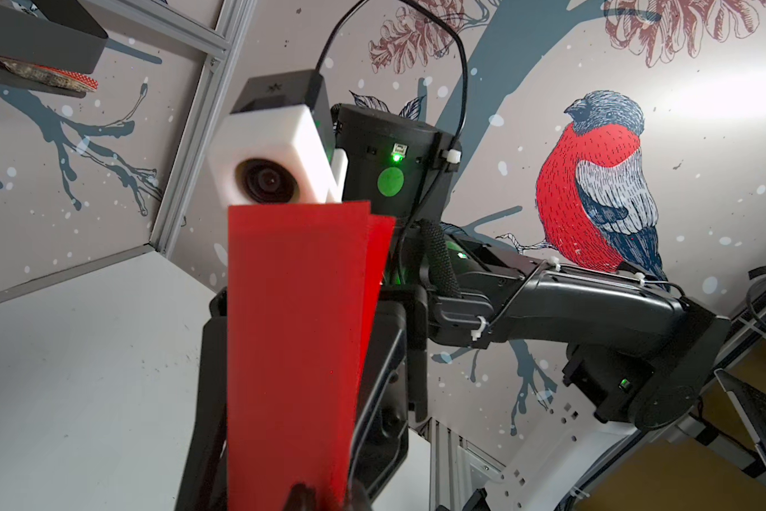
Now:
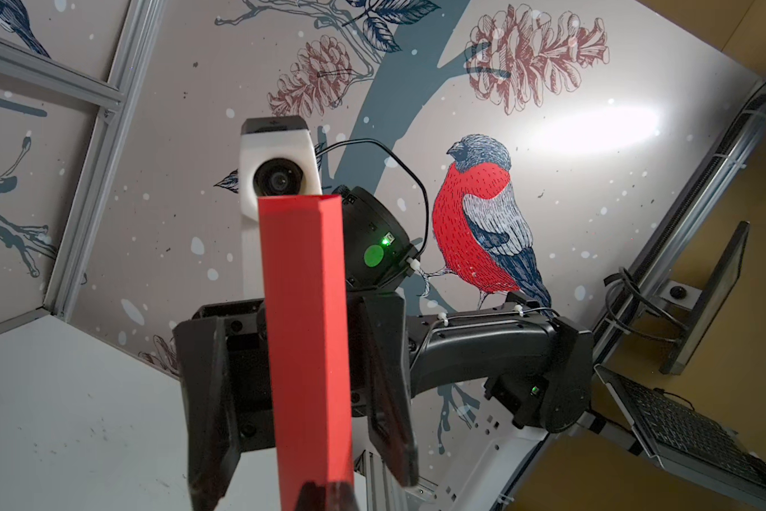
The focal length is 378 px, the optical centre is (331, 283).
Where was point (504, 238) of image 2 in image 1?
[622, 214]
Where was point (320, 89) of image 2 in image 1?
[425, 37]
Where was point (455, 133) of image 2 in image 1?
[578, 89]
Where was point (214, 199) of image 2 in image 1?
hidden
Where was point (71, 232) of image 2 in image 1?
[175, 176]
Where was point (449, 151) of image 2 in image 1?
[567, 109]
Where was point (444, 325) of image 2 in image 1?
moved
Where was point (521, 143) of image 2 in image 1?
[662, 102]
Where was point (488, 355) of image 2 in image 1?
moved
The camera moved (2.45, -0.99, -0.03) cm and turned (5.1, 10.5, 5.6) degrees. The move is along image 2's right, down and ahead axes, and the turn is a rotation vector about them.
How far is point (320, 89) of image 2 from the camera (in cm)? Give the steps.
In image 1: (425, 37)
Lens distortion: small, but non-square pixels can throw off triangulation
Depth by eye ≈ 69.4 cm
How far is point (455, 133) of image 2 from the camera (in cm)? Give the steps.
In image 1: (578, 89)
Lens distortion: small, but non-square pixels can throw off triangulation
Depth by eye ≈ 69.6 cm
